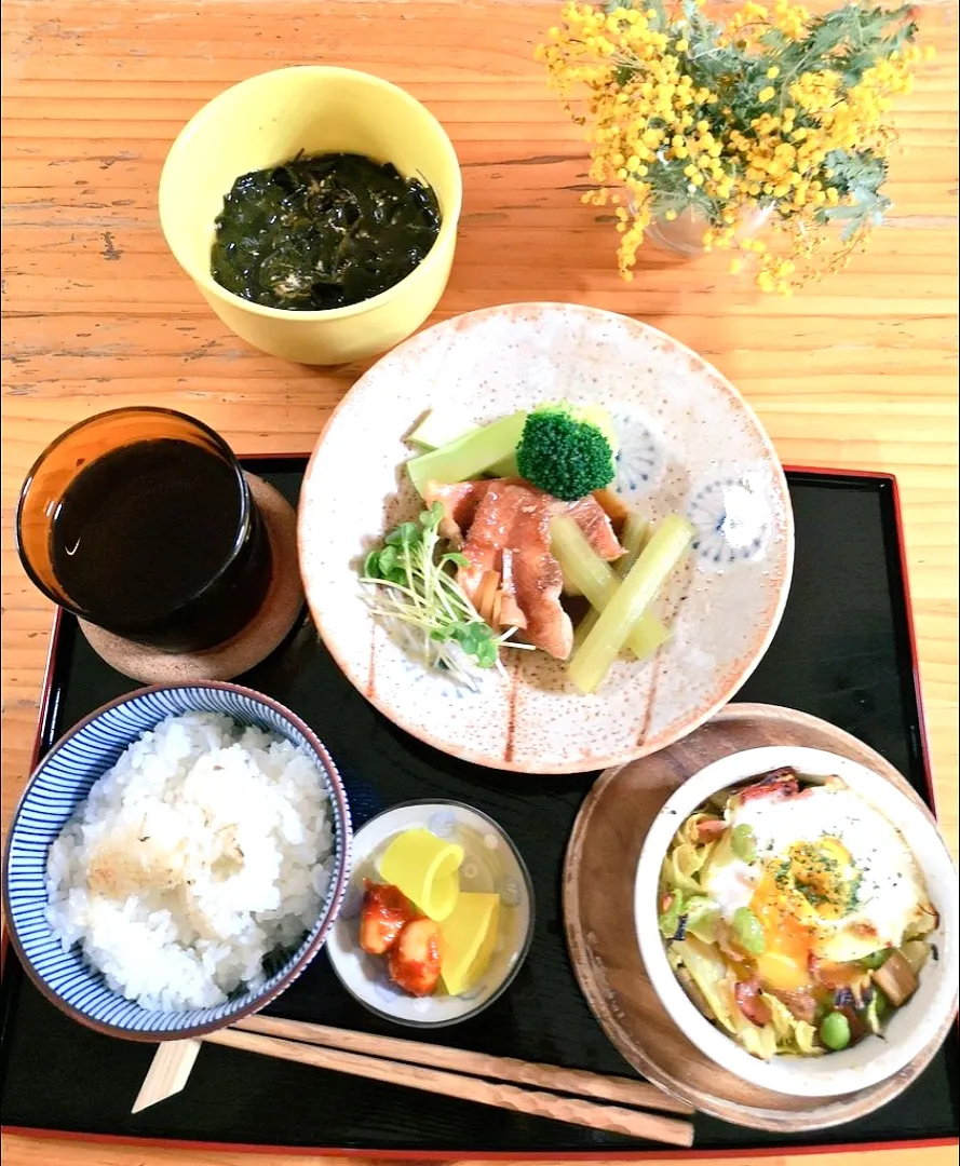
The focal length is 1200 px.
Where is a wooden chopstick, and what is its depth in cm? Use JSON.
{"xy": [467, 1088], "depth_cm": 47.0}
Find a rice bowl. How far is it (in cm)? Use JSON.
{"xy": [193, 862], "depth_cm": 45.4}
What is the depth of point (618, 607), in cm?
49.7
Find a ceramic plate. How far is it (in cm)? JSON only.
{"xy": [653, 482], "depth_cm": 52.1}
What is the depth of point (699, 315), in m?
0.553
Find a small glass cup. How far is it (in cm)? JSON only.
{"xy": [146, 530], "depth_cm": 45.9}
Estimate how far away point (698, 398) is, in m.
0.503
